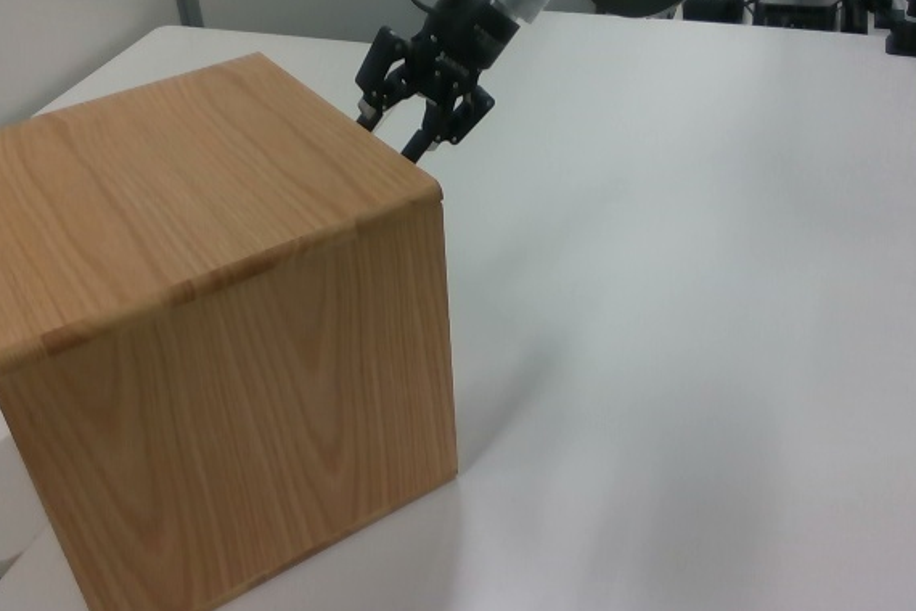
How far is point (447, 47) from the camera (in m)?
0.865
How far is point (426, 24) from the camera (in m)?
0.873
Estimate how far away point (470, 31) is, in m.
0.853
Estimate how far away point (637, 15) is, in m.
0.755
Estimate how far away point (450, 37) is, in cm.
85.7
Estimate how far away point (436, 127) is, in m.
0.930
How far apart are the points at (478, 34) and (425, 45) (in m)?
0.049
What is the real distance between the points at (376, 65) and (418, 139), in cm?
10.7
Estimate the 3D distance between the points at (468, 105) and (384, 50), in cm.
12.1
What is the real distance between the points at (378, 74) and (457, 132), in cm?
11.4
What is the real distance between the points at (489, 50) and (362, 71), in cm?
11.5
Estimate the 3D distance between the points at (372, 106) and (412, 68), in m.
0.050
